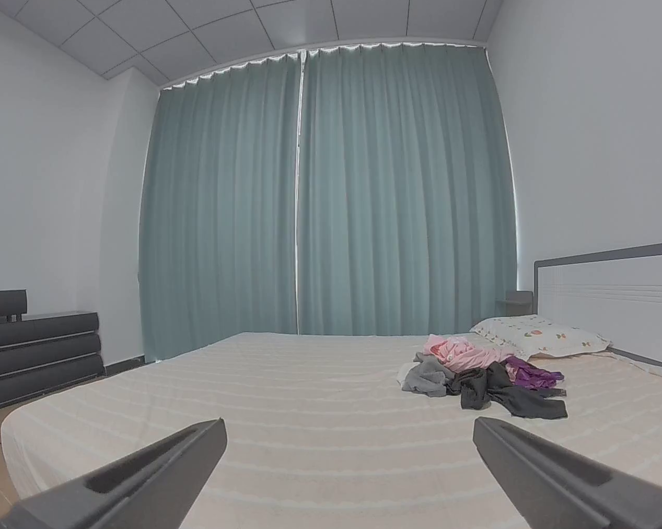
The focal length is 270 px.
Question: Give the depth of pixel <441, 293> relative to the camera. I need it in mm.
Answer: 1876 mm

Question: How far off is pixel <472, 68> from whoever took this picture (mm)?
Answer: 1936 mm

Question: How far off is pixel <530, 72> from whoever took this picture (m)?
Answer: 1.337 m

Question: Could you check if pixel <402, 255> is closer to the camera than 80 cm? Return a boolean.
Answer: false

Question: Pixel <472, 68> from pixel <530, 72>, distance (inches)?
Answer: 29.4 in

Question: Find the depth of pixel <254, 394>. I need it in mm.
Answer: 724 mm

